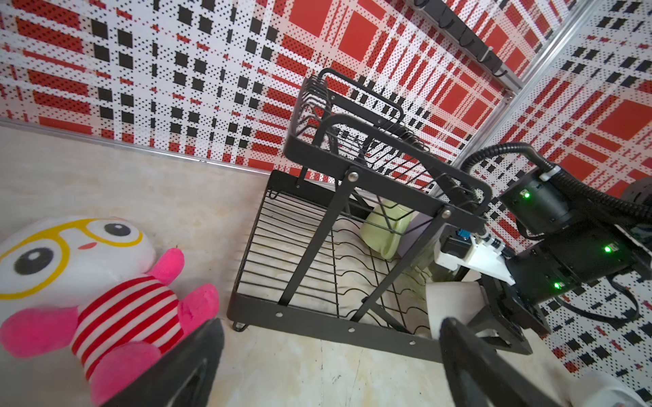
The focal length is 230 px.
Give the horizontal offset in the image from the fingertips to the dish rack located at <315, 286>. Close to 2.2 cm left.
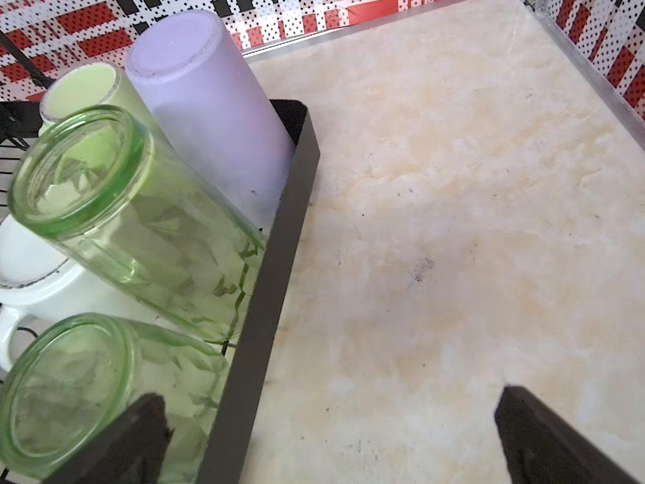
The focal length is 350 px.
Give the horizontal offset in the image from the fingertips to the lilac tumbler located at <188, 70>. Close to 7.9 cm left.
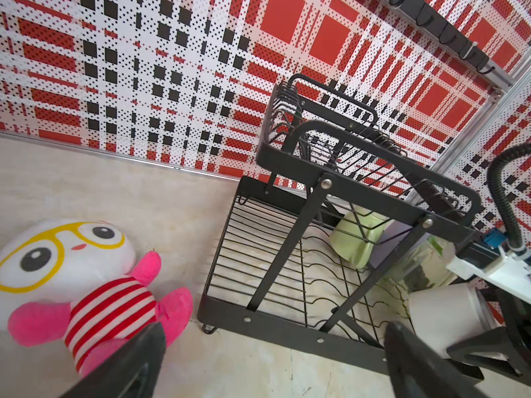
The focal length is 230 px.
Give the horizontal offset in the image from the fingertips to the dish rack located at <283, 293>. Close to 1.9 cm right.
